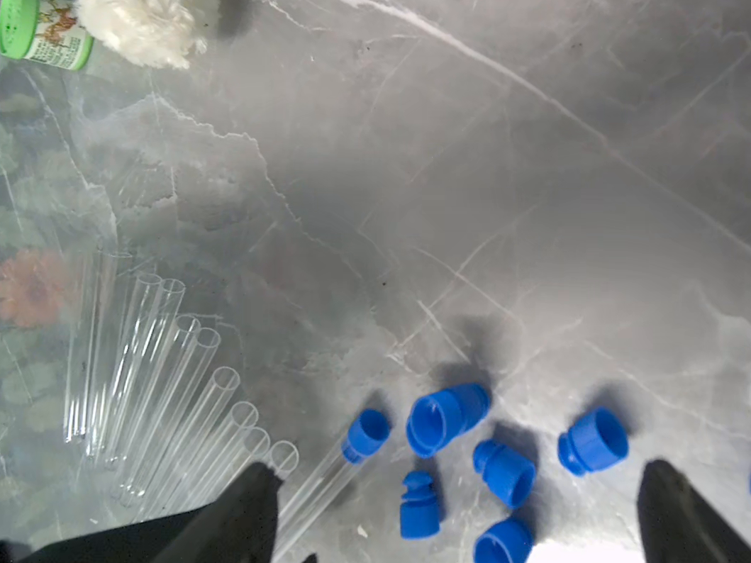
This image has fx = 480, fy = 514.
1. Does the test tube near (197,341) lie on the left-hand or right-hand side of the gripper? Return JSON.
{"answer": "left"}
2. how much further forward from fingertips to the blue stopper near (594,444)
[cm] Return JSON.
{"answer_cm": 4.0}
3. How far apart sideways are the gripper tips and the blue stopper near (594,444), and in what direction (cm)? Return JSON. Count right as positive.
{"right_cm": 4.5}
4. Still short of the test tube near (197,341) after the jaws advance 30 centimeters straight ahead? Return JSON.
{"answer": false}
